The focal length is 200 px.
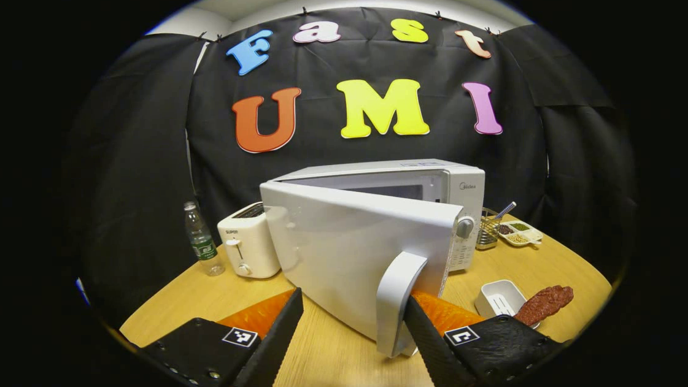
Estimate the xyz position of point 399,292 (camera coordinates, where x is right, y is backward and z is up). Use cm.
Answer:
(3.6, -11.0, -7.4)

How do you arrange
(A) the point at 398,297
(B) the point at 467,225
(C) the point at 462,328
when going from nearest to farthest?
(C) the point at 462,328 → (A) the point at 398,297 → (B) the point at 467,225

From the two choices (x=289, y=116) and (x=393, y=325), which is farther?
(x=289, y=116)

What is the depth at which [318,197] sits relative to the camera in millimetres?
197

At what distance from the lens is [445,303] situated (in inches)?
3.77

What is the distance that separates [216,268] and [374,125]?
73.8 cm

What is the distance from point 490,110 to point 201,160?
4.219 ft

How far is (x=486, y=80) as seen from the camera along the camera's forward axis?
582 millimetres

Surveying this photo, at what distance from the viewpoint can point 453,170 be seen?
28.9cm

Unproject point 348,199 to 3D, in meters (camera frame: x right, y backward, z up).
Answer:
(0.004, -0.169, -0.005)

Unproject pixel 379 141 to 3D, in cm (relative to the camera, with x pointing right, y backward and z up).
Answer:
(13.2, -70.7, 22.2)

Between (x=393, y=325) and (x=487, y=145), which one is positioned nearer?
(x=393, y=325)

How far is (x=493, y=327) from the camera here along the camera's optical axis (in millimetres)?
52

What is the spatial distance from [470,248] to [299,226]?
32.2 cm

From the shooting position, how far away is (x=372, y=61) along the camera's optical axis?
2.133 feet

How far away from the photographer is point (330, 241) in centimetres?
19.6

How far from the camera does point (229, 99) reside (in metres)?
0.661

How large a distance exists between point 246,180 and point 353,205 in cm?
69.1

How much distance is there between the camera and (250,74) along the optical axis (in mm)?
653

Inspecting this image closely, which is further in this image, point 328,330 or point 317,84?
point 317,84

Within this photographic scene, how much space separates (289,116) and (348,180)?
0.526 m

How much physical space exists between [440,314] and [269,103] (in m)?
0.857

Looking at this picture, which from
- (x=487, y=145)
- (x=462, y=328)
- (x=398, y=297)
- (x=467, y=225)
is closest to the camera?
(x=462, y=328)
